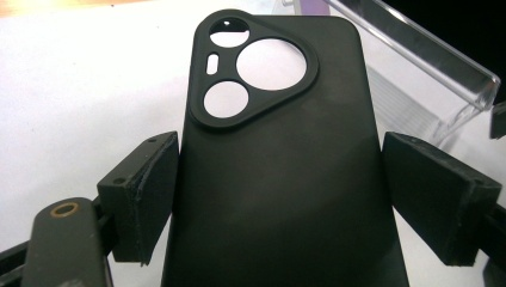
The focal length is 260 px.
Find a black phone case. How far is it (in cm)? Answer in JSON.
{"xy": [283, 223], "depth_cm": 7.6}
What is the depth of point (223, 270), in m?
0.071
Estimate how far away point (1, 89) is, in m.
0.189
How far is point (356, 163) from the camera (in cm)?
8.2
